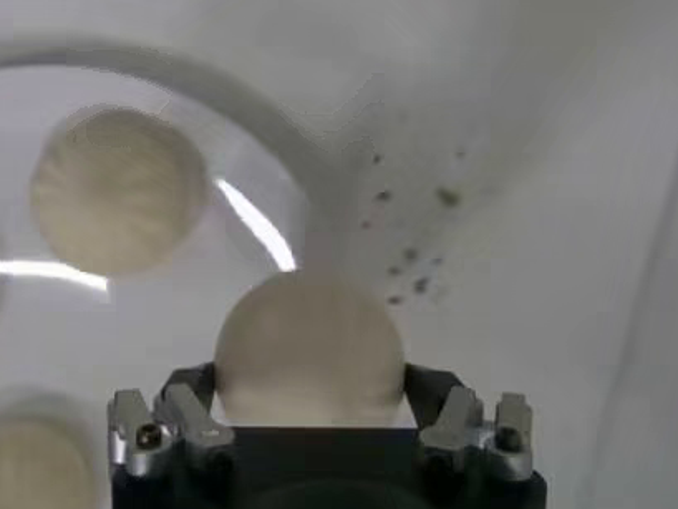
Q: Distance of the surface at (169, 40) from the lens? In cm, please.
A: 32.1cm.
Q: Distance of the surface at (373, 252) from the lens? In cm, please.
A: 37.2cm.
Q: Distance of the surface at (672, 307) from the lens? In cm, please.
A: 43.7cm.
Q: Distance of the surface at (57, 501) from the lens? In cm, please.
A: 32.7cm.
